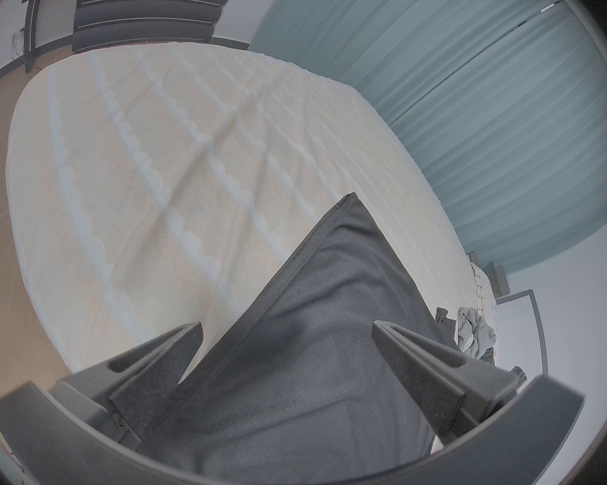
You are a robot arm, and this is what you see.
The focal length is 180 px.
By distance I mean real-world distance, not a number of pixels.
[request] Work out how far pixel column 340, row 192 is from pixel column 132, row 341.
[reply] Approximately 331 mm
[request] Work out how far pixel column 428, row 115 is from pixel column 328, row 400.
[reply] Approximately 1601 mm
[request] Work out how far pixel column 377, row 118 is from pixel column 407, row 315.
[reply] Approximately 1047 mm
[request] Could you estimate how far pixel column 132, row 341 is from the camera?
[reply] Approximately 93 mm
